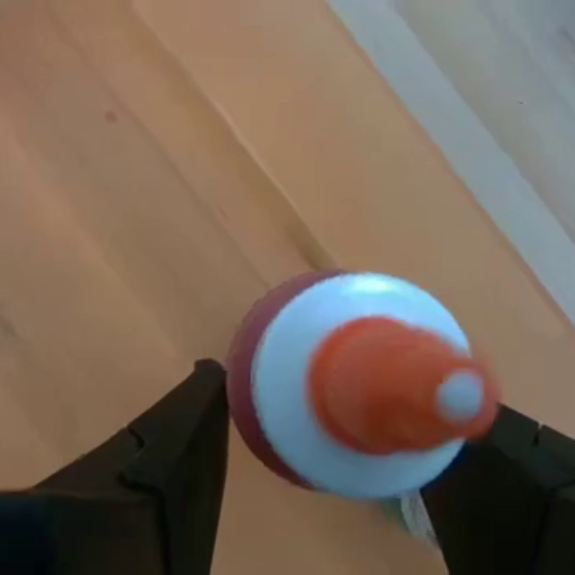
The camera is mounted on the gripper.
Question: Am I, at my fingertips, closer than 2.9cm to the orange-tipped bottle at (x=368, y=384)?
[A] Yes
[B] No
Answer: [B]

